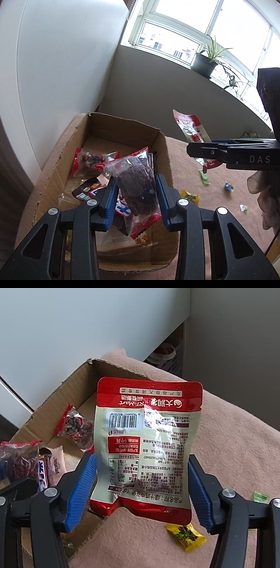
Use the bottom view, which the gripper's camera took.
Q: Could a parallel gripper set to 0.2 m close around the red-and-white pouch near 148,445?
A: Yes
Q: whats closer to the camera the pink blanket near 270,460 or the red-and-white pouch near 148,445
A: The red-and-white pouch
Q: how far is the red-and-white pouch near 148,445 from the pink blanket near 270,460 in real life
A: 207 mm
